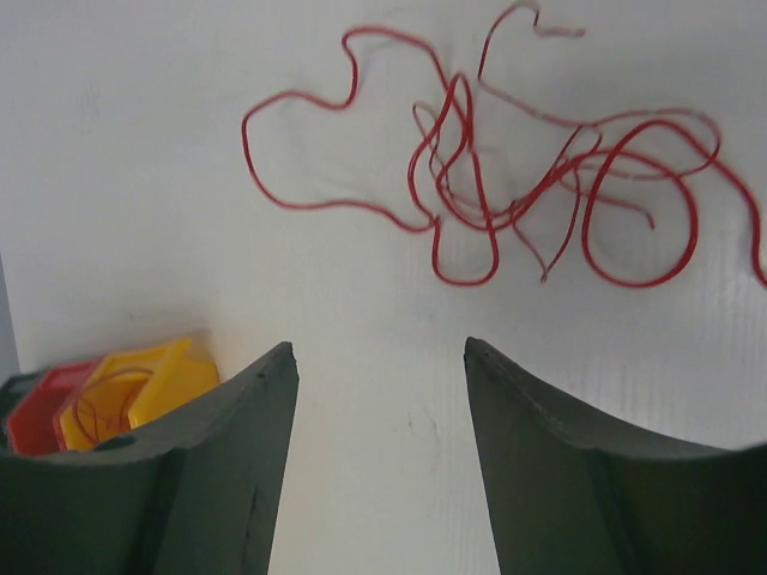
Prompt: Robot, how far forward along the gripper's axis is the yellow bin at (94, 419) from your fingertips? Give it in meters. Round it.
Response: 0.08 m

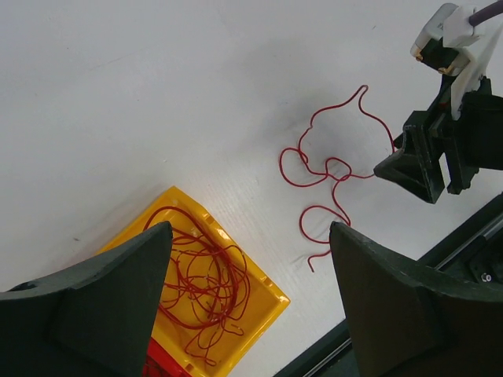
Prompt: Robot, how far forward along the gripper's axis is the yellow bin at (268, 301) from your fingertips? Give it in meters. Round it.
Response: 0.04 m

